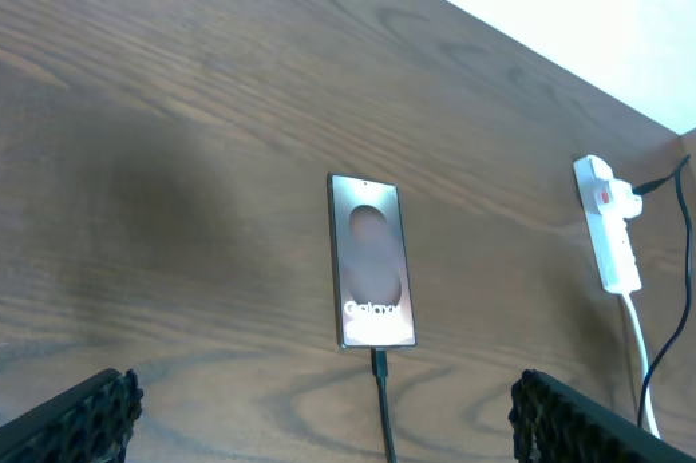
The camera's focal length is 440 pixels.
> How far from the tips of my gripper is the phone at (366, 222)?
[A] 13 inches
[B] 21 inches
A
